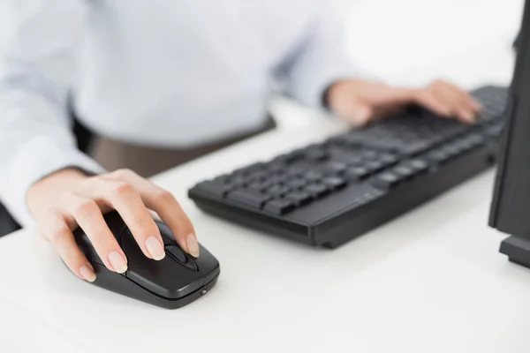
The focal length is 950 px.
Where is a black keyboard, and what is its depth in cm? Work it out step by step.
Location: (359, 174)
Opposite edges: (205, 211), (502, 129)
Apparent span = sqrt((502 - 205)^2 + (211 - 129)^2) = 308 px
True span: about 25.6 cm
Depth = focal length * true span / apparent span = 950 * 25.6 / 308 = 79.0 cm
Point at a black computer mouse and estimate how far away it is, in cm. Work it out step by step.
Location: (151, 273)
Opposite edges: (77, 243), (213, 285)
Apparent span = sqrt((213 - 77)^2 + (285 - 243)^2) = 142 px
True span: about 10.0 cm
Depth = focal length * true span / apparent span = 950 * 10.0 / 142 = 66.9 cm
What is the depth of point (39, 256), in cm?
74.2
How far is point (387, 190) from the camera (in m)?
0.766
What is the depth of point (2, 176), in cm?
82.3
